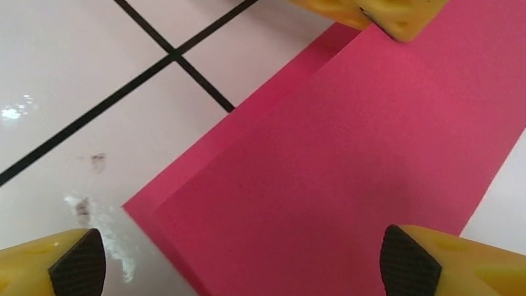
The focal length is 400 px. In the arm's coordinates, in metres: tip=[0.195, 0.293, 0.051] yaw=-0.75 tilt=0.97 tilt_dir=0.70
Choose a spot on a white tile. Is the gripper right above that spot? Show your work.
White tile: at (22, 44)
Spot straight below the gripper: (243, 249)
Gap right in the picture ≈ -0.079 m
Gap up in the picture ≈ 0.079 m
Picture right, in the arm's axes = (cos(yaw), sin(yaw)) = (cos(-0.75), sin(-0.75)) = (0.732, -0.682)
Picture up, in the arm's axes = (-sin(yaw), cos(yaw)) = (0.682, 0.732)
Move = gap right · picture right + gap up · picture up = -0.079 · (0.732, -0.682) + 0.079 · (0.682, 0.732) = (-0.004, 0.112) m
New position = tip + move = (0.195, 0.293) + (-0.004, 0.112) = (0.191, 0.405) m
Length of the move = √((-0.004)² + 0.112²) = 0.112 m
Lined up (within 0.02 m)? 0.112 ≥ 0.02, so no
